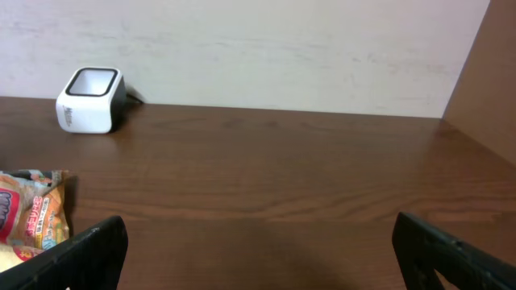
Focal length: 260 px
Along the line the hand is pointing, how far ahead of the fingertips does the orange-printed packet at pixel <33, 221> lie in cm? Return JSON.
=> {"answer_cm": 12.8}
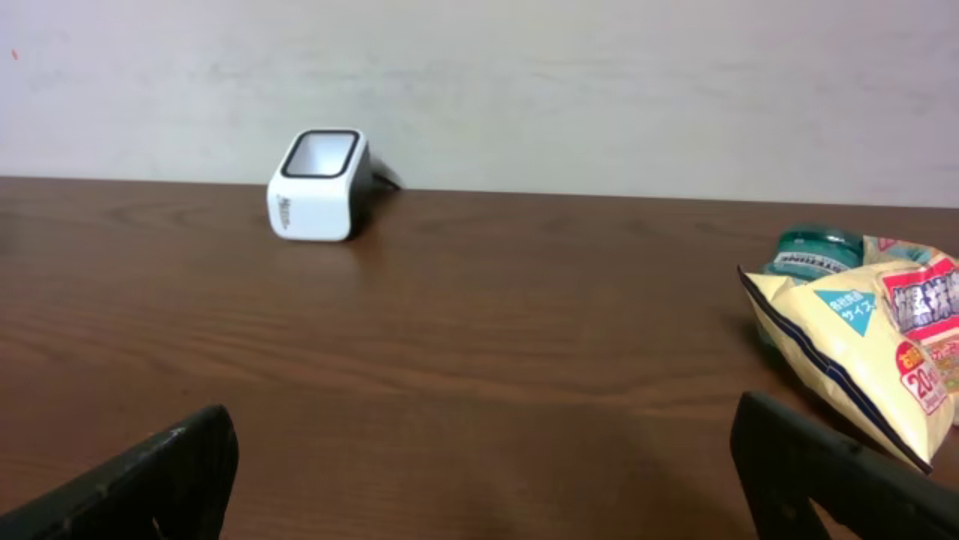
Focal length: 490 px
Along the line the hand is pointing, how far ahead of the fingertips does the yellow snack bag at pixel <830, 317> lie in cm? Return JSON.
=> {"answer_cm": 16.0}
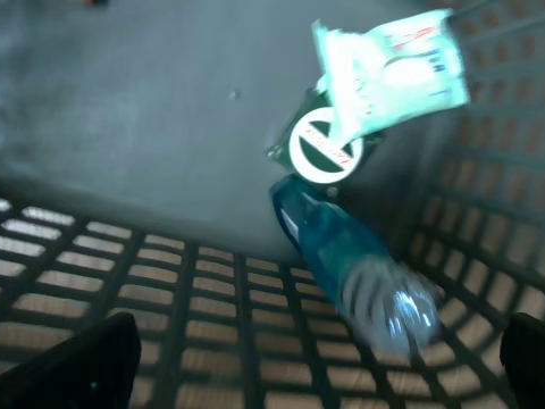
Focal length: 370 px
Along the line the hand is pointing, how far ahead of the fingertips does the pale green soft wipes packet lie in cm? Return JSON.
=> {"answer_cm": 22.5}
